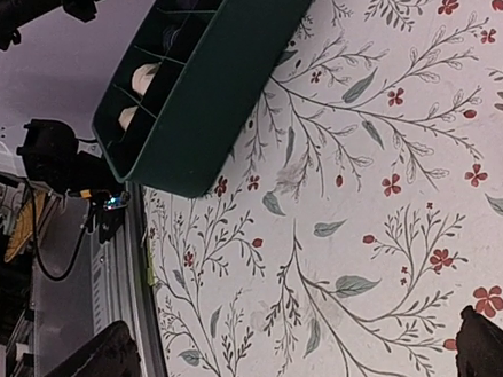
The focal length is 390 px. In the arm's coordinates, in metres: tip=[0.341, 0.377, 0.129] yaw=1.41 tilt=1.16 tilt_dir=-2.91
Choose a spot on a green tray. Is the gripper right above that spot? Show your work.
Green tray: at (217, 65)
Spot straight below the gripper: (453, 340)
Error right in the image ≈ -0.133 m
Error up in the image ≈ 0.227 m
Image right, in the arm's axes = (cos(yaw), sin(yaw)) = (cos(1.41), sin(1.41)) = (0.160, 0.987)
Image up, in the arm's axes = (-sin(yaw), cos(yaw)) = (-0.987, 0.160)
Move = error right × image right + error up × image up = -0.133 × (0.160, 0.987) + 0.227 × (-0.987, 0.160) = (-0.245, -0.095) m
Target = tip + move = (0.341, 0.377) + (-0.245, -0.095) = (0.096, 0.282) m
Distance to move = √((-0.245)² + (-0.095)²) = 0.263 m
Lined up (within 0.02 m)? 0.263 ≥ 0.02, so no
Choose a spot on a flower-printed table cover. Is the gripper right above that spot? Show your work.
Flower-printed table cover: at (443, 152)
Spot straight below the gripper: (453, 340)
Error right in the image ≈ 0.013 m (as if seen from straight overhead; perspective puts the point's pixel left of the landing spot)
Error up in the image ≈ 0.105 m
Image right, in the arm's axes = (cos(yaw), sin(yaw)) = (cos(1.41), sin(1.41)) = (0.160, 0.987)
Image up, in the arm's axes = (-sin(yaw), cos(yaw)) = (-0.987, 0.160)
Move = error right × image right + error up × image up = 0.013 × (0.160, 0.987) + 0.105 × (-0.987, 0.160) = (-0.102, 0.030) m
Target = tip + move = (0.341, 0.377) + (-0.102, 0.030) = (0.239, 0.407) m
Distance to move = √((-0.102)² + 0.030²) = 0.106 m
Lined up (within 0.02 m)? 0.106 ≥ 0.02, so no
